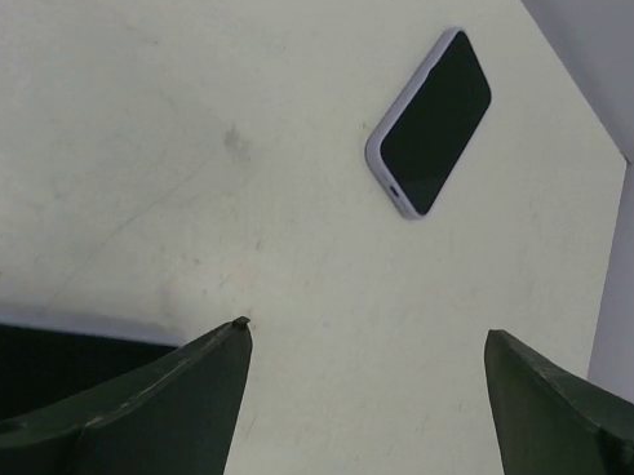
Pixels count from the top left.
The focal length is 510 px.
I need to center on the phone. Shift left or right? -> right
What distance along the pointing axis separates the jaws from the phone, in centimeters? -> around 22.6 cm
